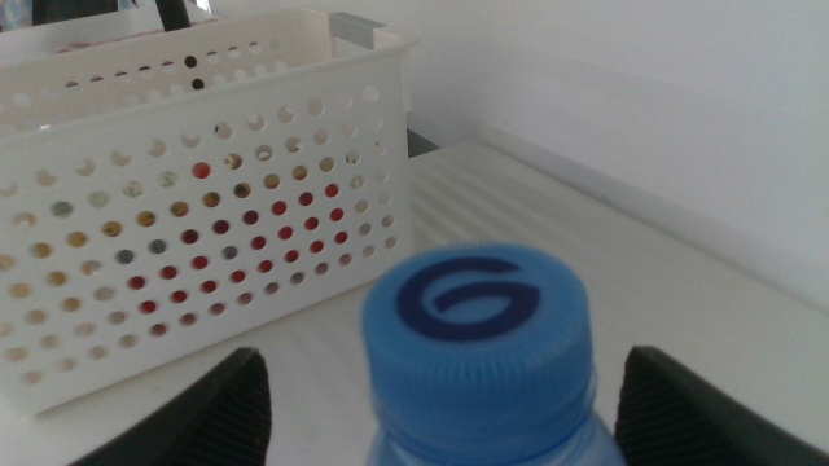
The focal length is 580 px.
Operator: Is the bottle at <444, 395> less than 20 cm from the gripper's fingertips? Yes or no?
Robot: yes
